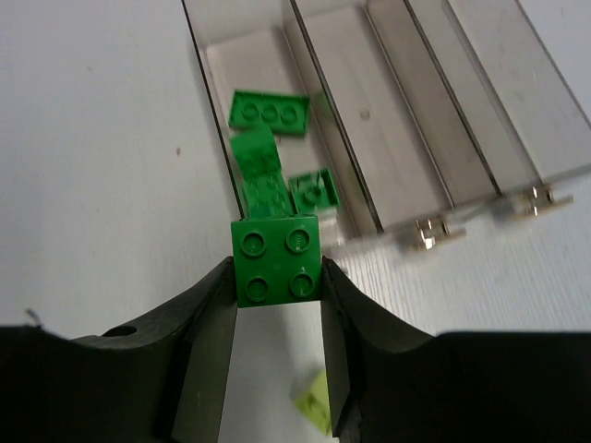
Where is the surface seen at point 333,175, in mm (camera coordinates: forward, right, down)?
(292, 31, -41)

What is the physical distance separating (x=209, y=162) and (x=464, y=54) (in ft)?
0.804

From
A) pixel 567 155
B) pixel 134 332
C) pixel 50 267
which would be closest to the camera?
pixel 134 332

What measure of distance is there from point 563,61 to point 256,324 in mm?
348

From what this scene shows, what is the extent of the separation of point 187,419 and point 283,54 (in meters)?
0.314

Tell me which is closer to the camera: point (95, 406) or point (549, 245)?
point (95, 406)

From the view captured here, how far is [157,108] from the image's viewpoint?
1.026 feet

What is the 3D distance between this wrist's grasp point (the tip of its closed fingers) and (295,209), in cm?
12.8

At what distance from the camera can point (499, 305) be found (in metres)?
0.267

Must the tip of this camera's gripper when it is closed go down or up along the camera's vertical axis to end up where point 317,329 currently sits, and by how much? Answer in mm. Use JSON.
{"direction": "down", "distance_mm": 59}

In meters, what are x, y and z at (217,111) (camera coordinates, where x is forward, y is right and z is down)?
(0.311, -0.067, -0.100)

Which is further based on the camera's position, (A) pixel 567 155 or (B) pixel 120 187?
(B) pixel 120 187

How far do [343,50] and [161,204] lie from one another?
20.9cm

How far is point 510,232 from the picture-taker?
28.0 centimetres

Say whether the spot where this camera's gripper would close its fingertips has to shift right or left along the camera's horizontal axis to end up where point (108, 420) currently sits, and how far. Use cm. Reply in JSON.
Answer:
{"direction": "left", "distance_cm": 2.0}

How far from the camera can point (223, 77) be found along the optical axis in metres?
0.318

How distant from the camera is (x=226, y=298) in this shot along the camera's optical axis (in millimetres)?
117

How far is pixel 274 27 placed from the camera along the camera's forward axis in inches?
12.95

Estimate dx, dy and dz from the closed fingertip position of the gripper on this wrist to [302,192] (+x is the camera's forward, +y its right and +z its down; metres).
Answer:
(0.120, 0.011, -0.042)

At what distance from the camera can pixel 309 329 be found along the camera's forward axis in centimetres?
26.5

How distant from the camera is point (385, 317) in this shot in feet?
0.287

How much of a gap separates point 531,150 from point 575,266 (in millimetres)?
96

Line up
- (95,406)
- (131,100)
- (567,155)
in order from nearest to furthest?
(95,406)
(567,155)
(131,100)

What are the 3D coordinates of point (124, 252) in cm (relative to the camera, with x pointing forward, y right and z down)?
(28.2, -13.4, 2.0)

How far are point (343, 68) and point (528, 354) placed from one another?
0.323 meters

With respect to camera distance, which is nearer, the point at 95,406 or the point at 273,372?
the point at 95,406

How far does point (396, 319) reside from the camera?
0.285 ft
